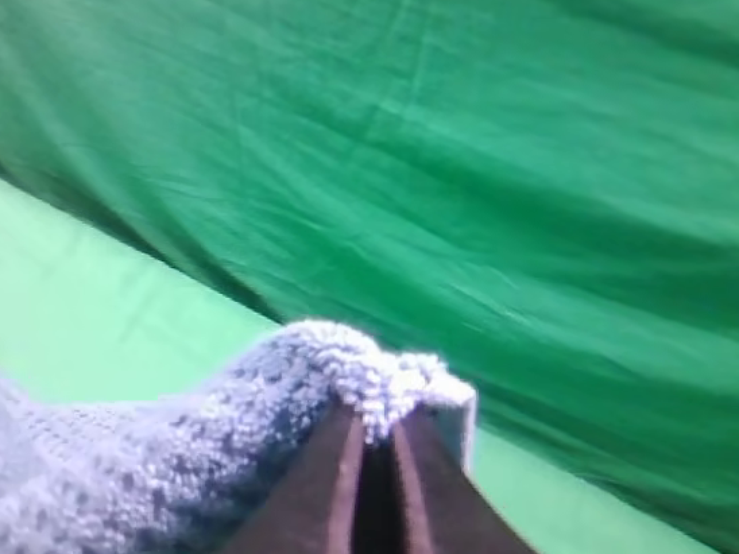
Is point (685, 103) less than 0.7 m from the camera? Write 1 for yes and 0 for no. Answer: 1
Point (700, 81) and point (674, 289): which one is nearer to the camera? Use a full sentence. Answer: Weighing point (700, 81) against point (674, 289) for camera distance, the nearer is point (700, 81).
Where along the depth axis is point (305, 24), counting from the camera? No need to be exact. Use a full sentence. Answer: Relative to the camera, point (305, 24) sits at a depth of 0.38 m.
Find the distance between point (259, 173) and the camera. No need to be exact. Tell me briefly. Answer: The depth at point (259, 173) is 0.49 m.
Guess how far point (646, 306) is from the lens. No need to be exact. Tell me briefly. Answer: Point (646, 306) is at a depth of 0.36 m.
From where this photo was taken, how far away is point (262, 109)? No need to be exact. Tell me briefly. Answer: By my estimate, point (262, 109) is 0.45 m from the camera.
